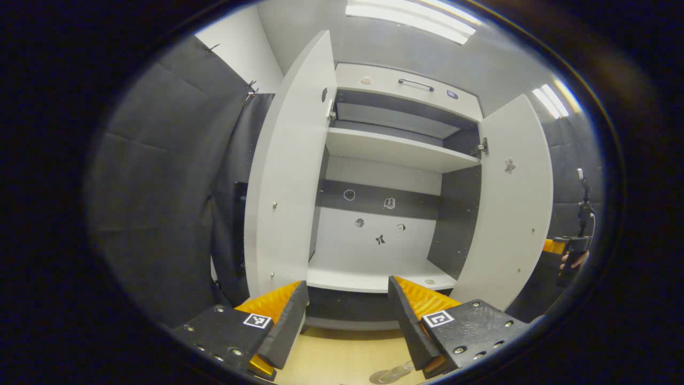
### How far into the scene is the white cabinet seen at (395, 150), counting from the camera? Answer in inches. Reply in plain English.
The depth of the white cabinet seen at (395, 150) is 20.0 in.

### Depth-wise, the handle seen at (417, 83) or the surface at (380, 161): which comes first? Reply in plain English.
In this photo, of the handle seen at (417, 83) and the surface at (380, 161), the one closer to the camera is the handle seen at (417, 83).

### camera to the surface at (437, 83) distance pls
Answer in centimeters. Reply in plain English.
The surface at (437, 83) has a depth from the camera of 40.6 cm.

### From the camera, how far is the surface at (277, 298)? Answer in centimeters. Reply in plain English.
Seen from the camera, the surface at (277, 298) lies at a depth of 10.4 cm.

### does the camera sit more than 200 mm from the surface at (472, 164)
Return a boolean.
true

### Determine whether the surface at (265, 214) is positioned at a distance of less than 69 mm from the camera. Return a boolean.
false

